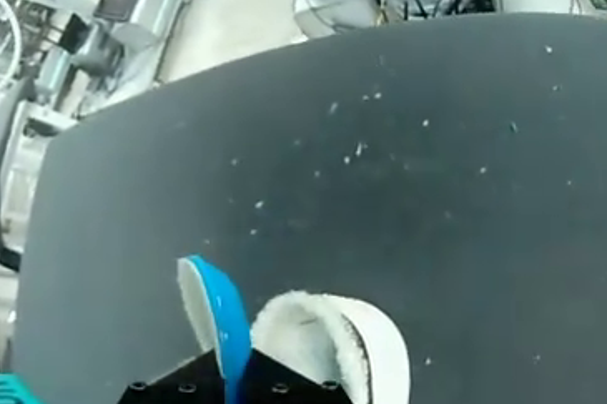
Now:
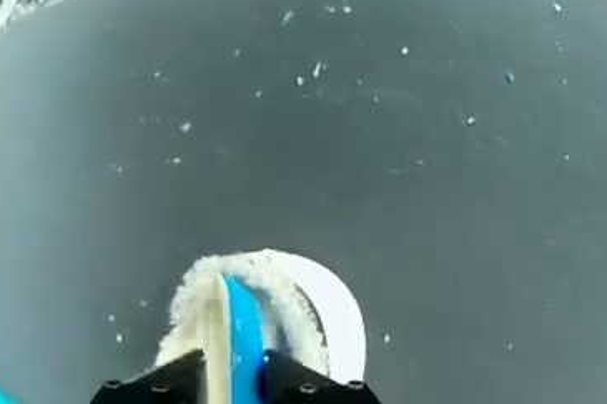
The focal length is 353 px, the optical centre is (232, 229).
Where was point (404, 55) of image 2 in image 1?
[426, 127]
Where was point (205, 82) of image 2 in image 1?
[271, 167]
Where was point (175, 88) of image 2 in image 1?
[247, 174]
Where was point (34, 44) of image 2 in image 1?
[117, 133]
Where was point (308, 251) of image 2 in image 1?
[362, 296]
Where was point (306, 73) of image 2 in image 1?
[351, 153]
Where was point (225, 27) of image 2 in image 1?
[283, 119]
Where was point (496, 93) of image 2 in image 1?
[505, 144]
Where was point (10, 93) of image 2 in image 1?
[98, 177]
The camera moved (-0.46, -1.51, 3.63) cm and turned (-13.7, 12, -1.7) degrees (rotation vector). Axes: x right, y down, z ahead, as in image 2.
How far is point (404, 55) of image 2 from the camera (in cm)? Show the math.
Same point in image 1: (426, 127)
Lens distortion: too large to triangulate
Depth by eye ≈ 13.6 cm
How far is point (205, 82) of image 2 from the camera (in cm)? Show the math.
Same point in image 1: (271, 167)
Lens distortion: too large to triangulate
Depth by eye ≈ 18.2 cm
